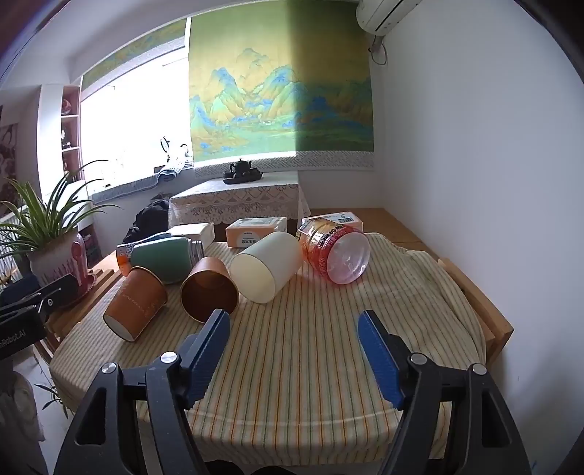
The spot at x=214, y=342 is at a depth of 84 millimetres.
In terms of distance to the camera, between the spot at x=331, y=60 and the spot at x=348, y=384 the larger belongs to the spot at x=331, y=60.
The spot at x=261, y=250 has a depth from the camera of 284 millimetres.
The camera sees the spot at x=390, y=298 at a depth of 286 millimetres.
